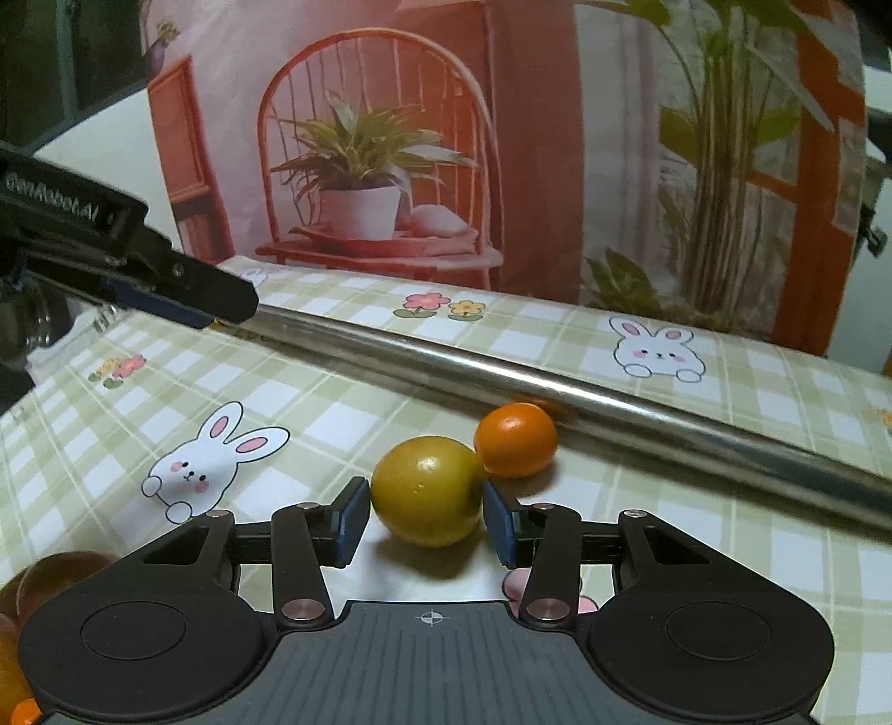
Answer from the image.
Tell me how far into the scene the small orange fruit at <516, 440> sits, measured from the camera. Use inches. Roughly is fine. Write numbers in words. Seven inches
